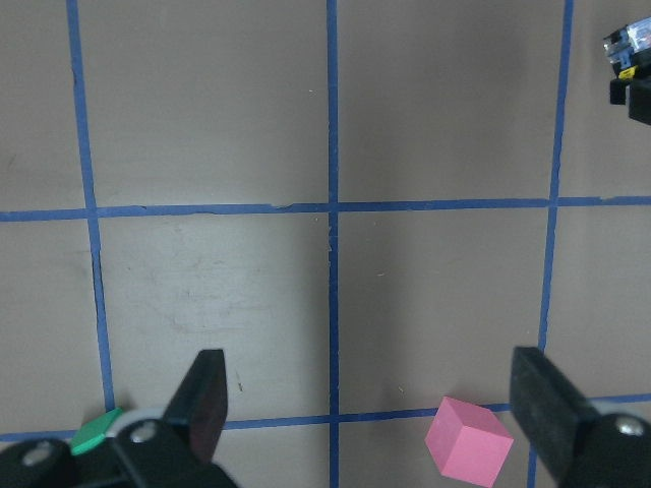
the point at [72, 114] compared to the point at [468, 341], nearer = The point at [72, 114]
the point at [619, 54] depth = 45.0 cm
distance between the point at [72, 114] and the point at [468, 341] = 46.5 cm
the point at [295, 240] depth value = 48.6 cm
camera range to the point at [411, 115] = 47.6 cm
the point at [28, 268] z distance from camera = 46.3 cm
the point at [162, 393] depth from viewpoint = 49.8 cm
